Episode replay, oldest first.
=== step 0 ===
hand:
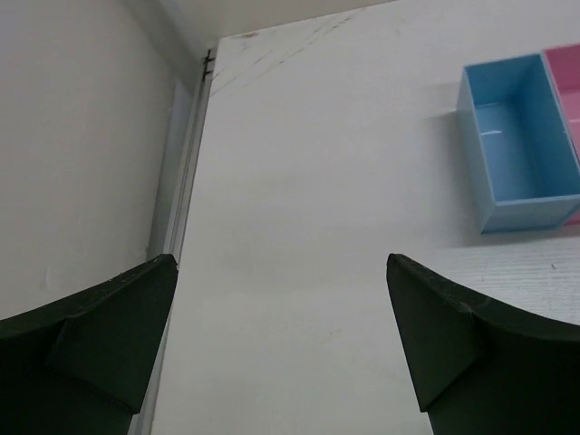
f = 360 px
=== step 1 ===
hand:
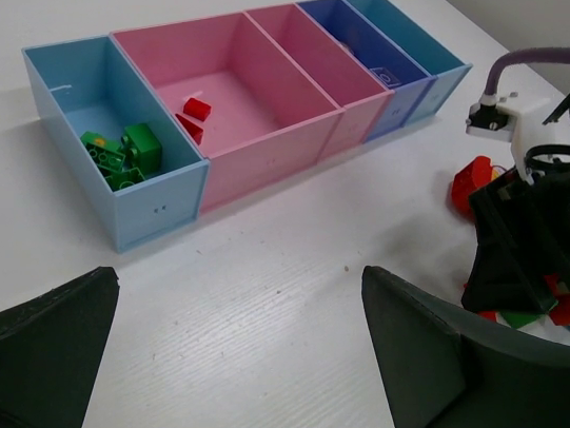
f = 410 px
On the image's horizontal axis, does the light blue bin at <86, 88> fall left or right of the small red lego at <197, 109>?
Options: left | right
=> left
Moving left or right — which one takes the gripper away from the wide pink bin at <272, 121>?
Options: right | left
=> left
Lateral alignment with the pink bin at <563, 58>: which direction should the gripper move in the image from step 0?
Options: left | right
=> right
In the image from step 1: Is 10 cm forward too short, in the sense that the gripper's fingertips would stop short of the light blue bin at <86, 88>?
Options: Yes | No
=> Yes
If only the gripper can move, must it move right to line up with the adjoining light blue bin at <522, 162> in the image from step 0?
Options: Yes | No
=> Yes
